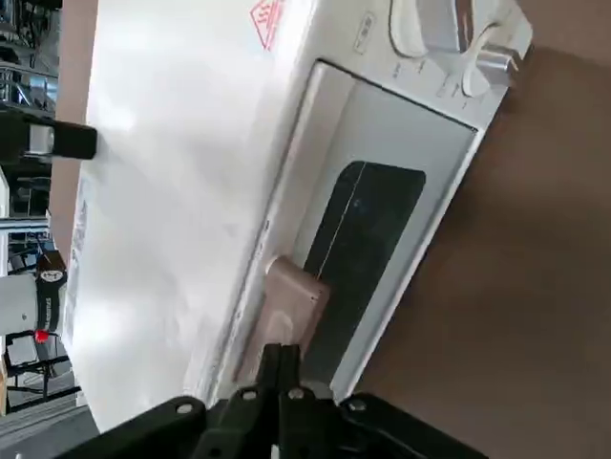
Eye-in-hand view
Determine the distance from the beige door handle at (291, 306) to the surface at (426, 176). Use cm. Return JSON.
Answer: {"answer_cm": 13.3}
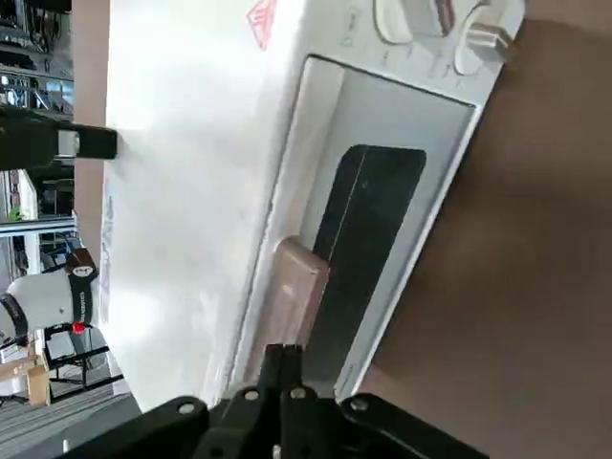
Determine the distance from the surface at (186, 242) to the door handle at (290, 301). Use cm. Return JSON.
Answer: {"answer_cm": 7.8}
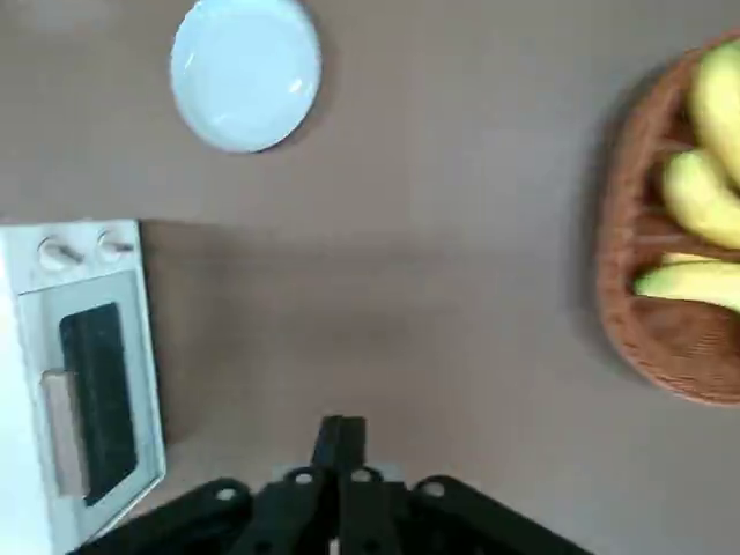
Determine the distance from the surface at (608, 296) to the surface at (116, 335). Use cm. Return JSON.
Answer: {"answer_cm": 54.0}
